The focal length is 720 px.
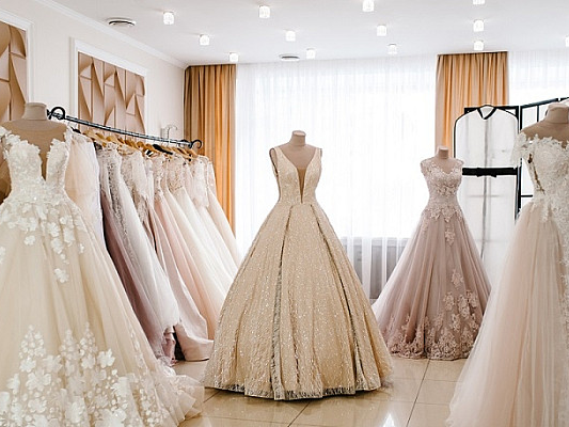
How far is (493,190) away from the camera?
5.92m

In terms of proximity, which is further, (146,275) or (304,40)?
(304,40)

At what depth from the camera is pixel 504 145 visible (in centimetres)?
589

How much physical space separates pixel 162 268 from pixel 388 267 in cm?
284

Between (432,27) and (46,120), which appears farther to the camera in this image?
(432,27)

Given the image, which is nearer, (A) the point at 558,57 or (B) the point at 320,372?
(B) the point at 320,372

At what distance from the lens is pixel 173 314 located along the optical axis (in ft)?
17.2

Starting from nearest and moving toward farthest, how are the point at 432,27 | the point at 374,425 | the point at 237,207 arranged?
the point at 374,425 < the point at 432,27 < the point at 237,207

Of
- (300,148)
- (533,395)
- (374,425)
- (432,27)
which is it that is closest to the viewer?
(533,395)

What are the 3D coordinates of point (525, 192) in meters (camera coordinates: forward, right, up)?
(5.72, 1.92, 0.17)

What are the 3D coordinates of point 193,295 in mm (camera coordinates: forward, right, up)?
(5896, -744, -669)

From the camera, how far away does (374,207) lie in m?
7.55

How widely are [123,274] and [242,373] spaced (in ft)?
4.18

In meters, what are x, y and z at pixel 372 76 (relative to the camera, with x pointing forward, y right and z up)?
(7.56, 0.92, 1.44)

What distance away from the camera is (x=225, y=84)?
7915mm

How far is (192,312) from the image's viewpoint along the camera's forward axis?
565 centimetres

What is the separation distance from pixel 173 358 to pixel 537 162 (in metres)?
2.98

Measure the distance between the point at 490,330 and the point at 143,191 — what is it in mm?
3133

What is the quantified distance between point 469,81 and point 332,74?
142 centimetres

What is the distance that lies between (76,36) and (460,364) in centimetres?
387

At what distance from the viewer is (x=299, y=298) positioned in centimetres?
416

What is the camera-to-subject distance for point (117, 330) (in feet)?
11.0

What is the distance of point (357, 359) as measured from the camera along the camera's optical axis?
13.7 feet
